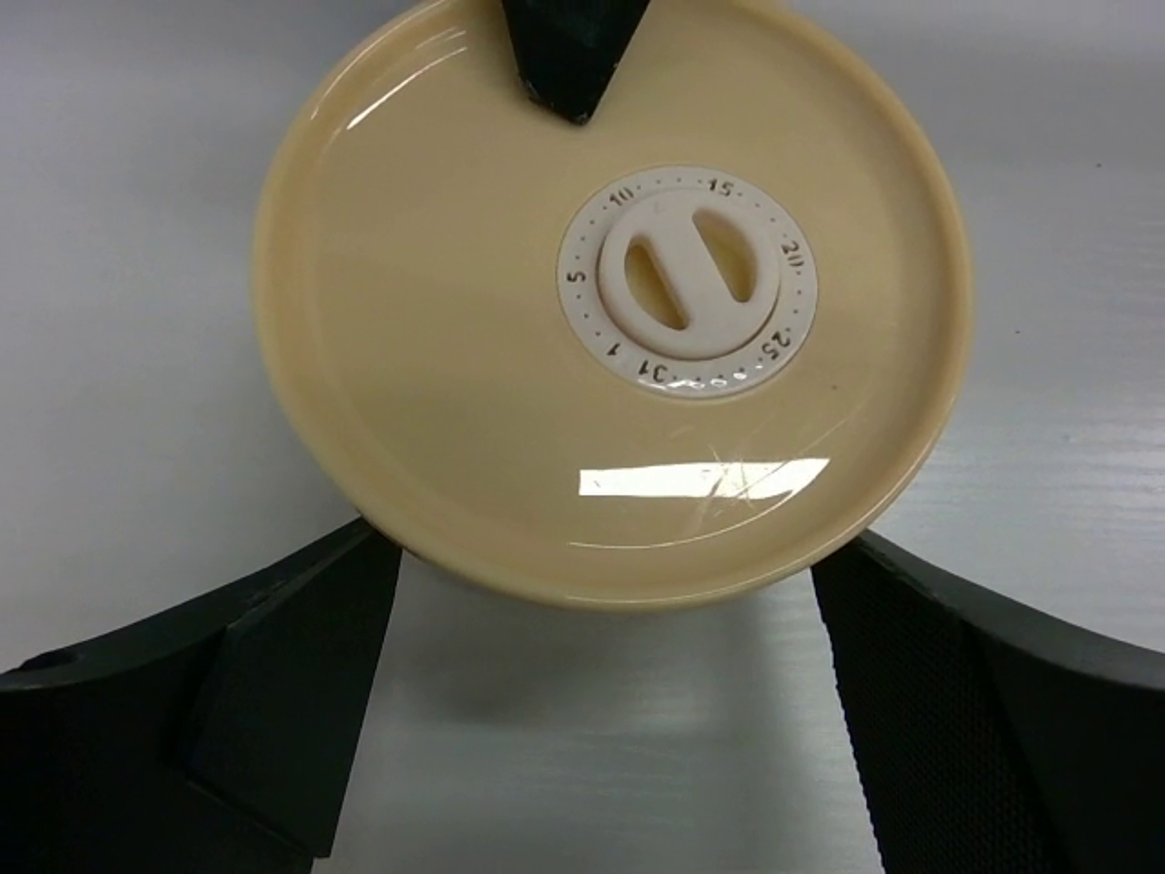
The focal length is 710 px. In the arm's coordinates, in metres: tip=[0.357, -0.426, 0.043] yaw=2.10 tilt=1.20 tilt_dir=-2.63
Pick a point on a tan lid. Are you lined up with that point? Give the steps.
Tan lid: pixel (678, 472)
Going straight down, the gripper lands at: (596, 529)
Error right in the image ≈ 0.012 m
Error up in the image ≈ 0.001 m
Image right, in the arm's axes = (cos(yaw), sin(yaw)) = (cos(2.10), sin(2.10)) = (-0.505, 0.863)
Image up, in the arm's axes = (-sin(yaw), cos(yaw)) = (-0.863, -0.505)
Move = error right · image right + error up · image up = 0.012 · (-0.505, 0.863) + 0.001 · (-0.863, -0.505) = (-0.007, 0.010) m
Target = tip + move = (0.357, -0.426) + (-0.007, 0.010) = (0.350, -0.416) m
Distance to move = √((-0.007)² + 0.010²) = 0.012 m
Lined up (within 0.02 m)? 0.012 < 0.02, so yes
